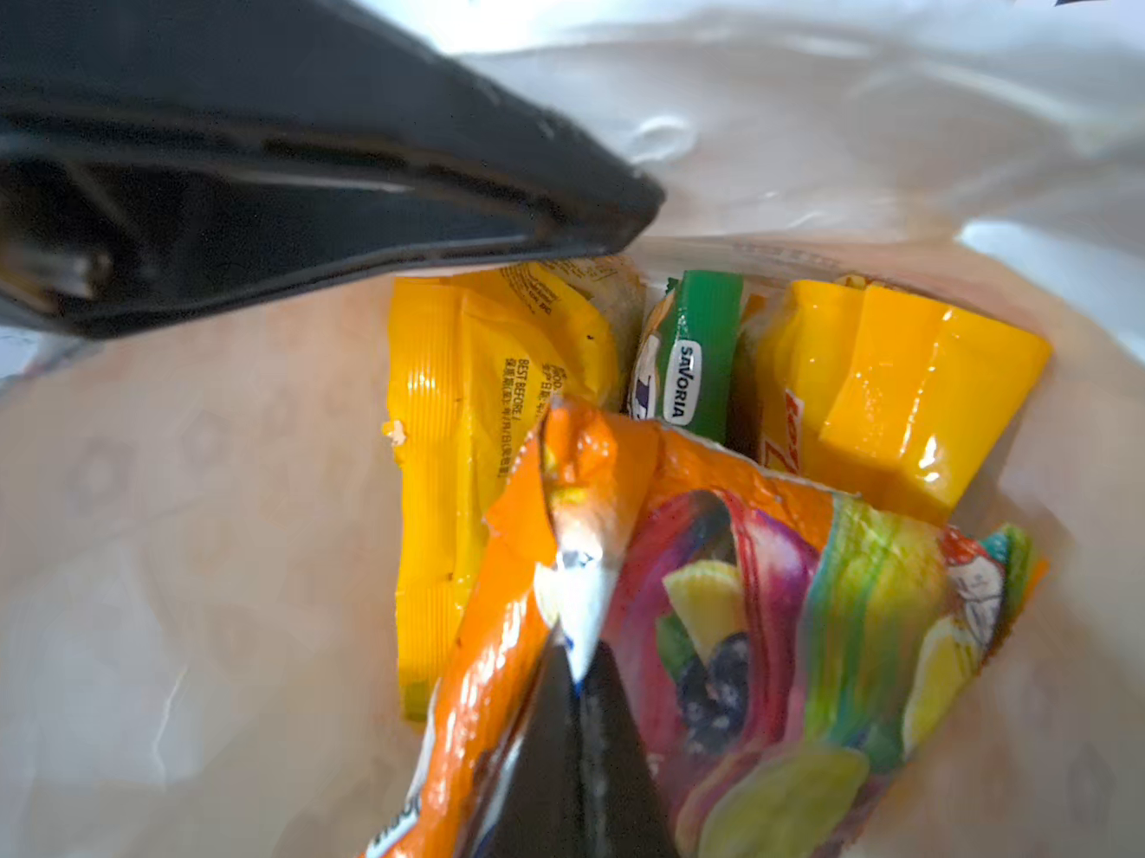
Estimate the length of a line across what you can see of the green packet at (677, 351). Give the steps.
Actual size ≈ 2.6 cm
Edge pixels: (640, 347), (731, 359)
Apparent size = sqrt((731 - 640)^2 + (359 - 347)^2) = 92 px
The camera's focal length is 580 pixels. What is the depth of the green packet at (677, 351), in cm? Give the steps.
Distance from the camera = focal length * actual size / apparent size = 580 * 2.6 / 92 = 16.4 cm
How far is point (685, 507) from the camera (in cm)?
10.3
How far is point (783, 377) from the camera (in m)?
0.153
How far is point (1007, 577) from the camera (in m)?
0.121
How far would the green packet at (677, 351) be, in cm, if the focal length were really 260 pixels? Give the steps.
Distance from the camera = focal length * actual size / apparent size = 260 * 2.6 / 92 = 7.3 cm
